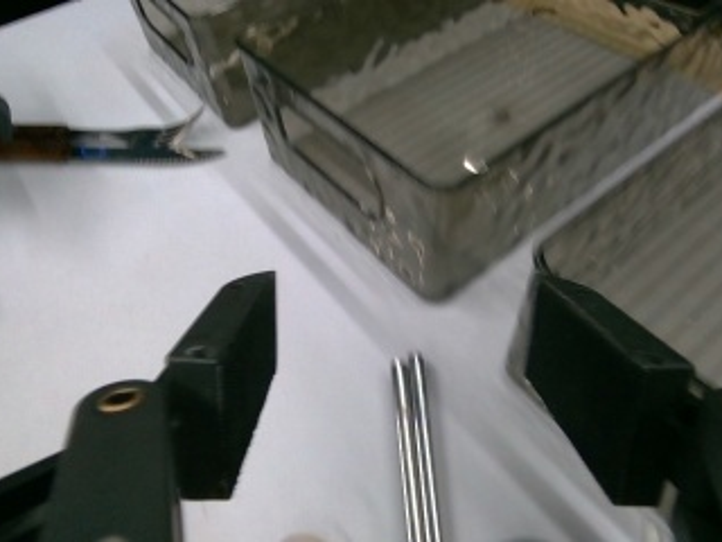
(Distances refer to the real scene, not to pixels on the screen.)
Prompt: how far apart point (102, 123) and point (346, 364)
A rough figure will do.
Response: 10in

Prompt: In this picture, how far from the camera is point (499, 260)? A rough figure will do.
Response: 10in

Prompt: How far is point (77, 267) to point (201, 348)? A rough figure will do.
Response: 9in

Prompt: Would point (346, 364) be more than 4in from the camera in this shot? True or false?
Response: True

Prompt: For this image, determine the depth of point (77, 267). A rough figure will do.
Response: 10in

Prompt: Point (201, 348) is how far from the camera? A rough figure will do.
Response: 3in

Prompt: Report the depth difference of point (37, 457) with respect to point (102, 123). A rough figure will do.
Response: -5in

